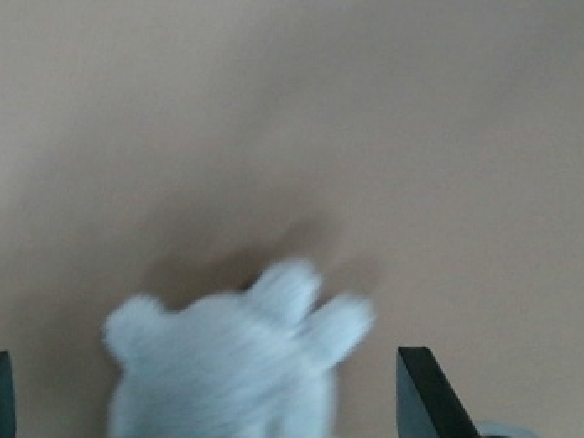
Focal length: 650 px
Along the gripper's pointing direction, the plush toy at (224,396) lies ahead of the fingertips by 0.07 m.
